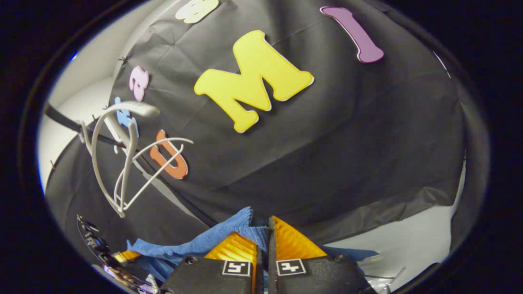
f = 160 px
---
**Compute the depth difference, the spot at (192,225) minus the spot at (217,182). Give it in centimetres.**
11.7 cm

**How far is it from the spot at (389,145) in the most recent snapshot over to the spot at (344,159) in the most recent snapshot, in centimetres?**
21.3 cm

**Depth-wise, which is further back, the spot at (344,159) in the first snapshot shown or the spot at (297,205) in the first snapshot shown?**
the spot at (297,205) in the first snapshot shown

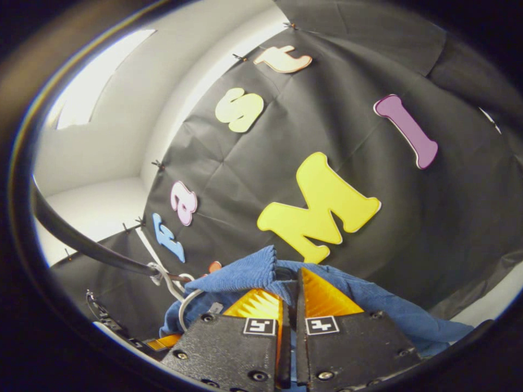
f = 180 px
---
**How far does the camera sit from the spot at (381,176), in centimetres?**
42.5 cm

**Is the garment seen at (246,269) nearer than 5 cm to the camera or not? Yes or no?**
no

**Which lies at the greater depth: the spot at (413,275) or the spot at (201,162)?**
the spot at (201,162)

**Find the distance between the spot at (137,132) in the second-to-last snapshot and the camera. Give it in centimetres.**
69.7 cm

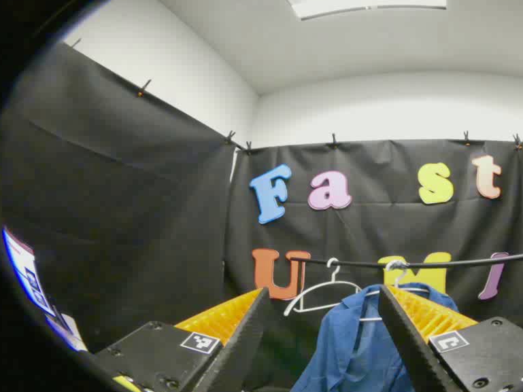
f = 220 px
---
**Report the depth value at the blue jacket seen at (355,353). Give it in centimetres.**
35.2 cm

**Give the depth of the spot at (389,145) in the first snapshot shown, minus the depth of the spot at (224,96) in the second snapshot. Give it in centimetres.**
-24.4 cm

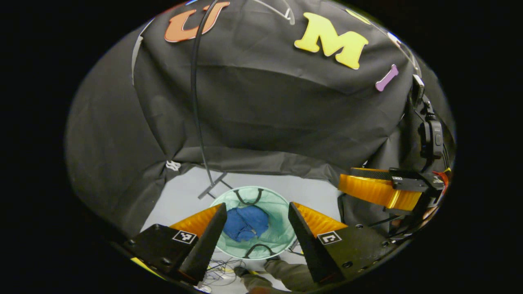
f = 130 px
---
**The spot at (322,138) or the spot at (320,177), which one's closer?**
the spot at (322,138)

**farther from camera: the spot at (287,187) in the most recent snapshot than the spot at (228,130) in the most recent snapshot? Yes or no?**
yes

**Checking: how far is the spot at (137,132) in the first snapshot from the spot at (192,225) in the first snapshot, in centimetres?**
78.4 cm

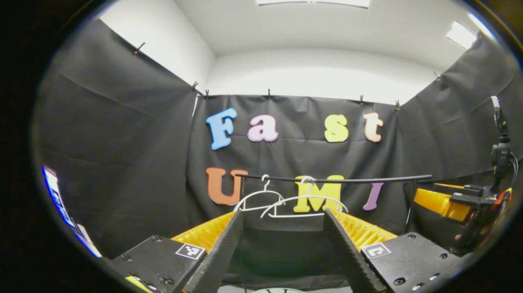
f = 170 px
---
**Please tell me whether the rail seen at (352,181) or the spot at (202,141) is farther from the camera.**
the spot at (202,141)

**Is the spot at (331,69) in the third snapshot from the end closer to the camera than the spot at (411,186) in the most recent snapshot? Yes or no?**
no

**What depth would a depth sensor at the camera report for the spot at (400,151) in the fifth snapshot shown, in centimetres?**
82.0 cm

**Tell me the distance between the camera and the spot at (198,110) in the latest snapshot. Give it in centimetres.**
121.3 cm

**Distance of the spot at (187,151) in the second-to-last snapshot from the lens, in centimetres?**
87.6 cm

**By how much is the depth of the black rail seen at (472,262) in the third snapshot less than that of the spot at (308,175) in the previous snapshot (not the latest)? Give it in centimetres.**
73.6 cm

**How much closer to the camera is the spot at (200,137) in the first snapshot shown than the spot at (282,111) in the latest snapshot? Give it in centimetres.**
52.8 cm

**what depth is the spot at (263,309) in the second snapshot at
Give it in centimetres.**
8.2 cm

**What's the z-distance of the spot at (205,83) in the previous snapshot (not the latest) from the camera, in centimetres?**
45.4 cm

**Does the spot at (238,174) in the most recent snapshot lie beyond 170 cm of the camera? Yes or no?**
no

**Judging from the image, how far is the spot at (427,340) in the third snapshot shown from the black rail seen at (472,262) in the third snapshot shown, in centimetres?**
40.6 cm

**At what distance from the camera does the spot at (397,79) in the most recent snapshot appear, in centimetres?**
120.2 cm

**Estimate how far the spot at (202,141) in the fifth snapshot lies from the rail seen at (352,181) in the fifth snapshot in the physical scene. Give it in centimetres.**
101.5 cm

